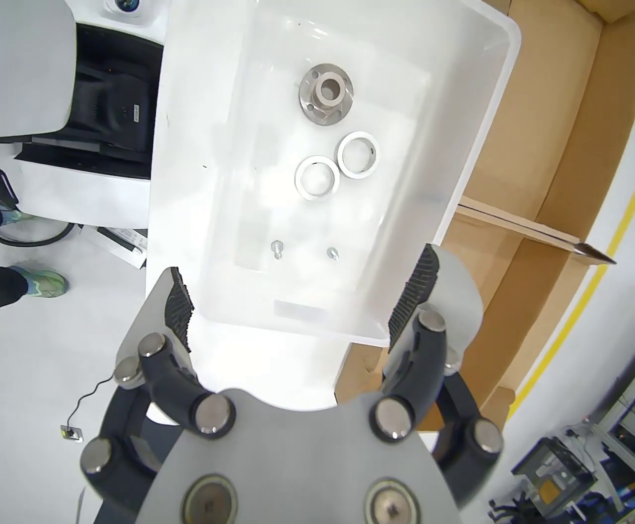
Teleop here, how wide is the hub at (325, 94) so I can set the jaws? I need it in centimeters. 5.6 cm
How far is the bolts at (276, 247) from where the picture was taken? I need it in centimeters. 29.1 cm
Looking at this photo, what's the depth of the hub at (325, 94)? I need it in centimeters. 23.3 cm
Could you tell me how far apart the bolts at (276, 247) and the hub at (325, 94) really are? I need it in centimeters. 17.2 cm
